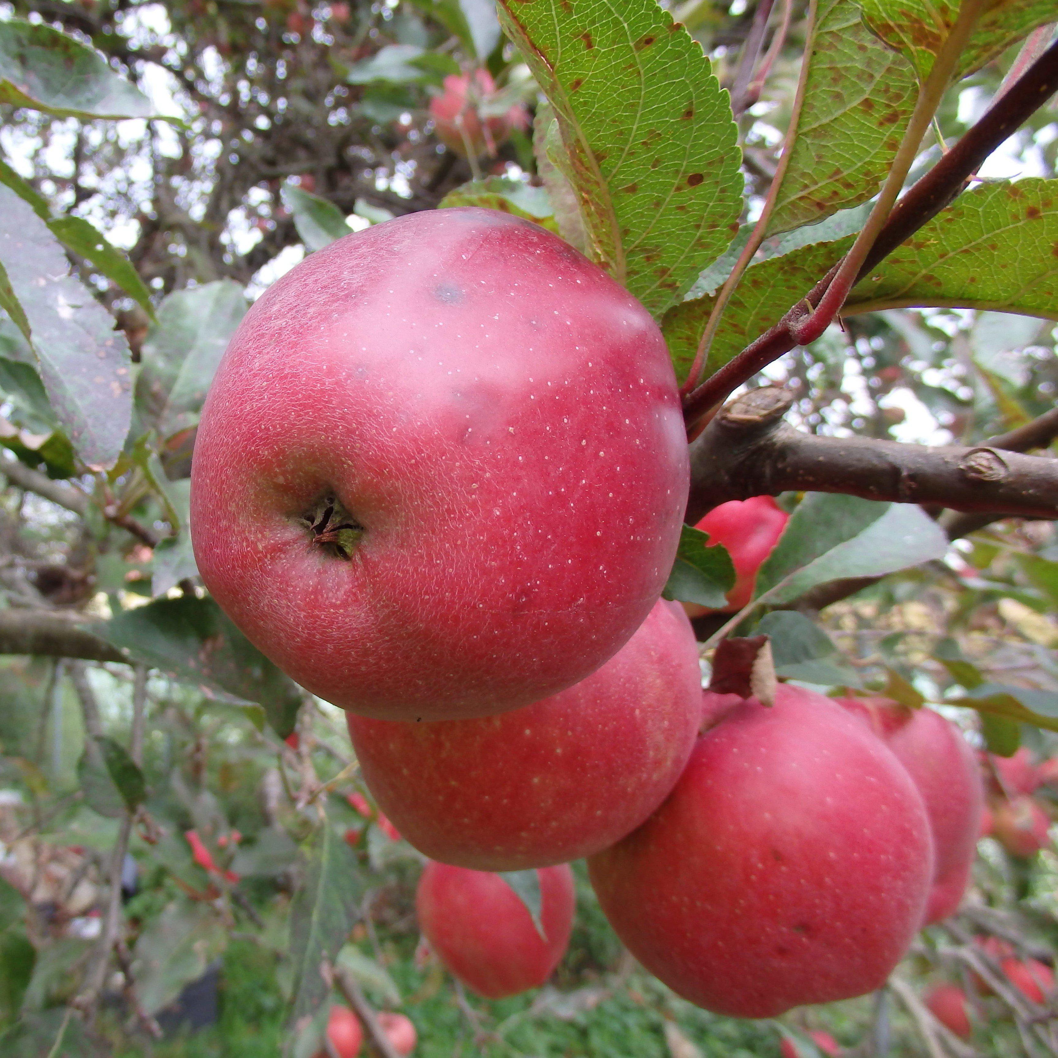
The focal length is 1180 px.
Prompt: Tell me the distance from the viewpoint to the cluster of apples. No need to be exact. Reply in plain English.
Response: Approximately 7 inches.

Prompt: How wide must the gripper open to fit around the large red apple at (441, 467)? No need to be exact. Reply in plain English.
Response: About 3 inches across.

Prompt: Depth reading at the green leaf at (322, 916)? No need to be exact. Reply in plain English.
Response: Depth: 13 inches.

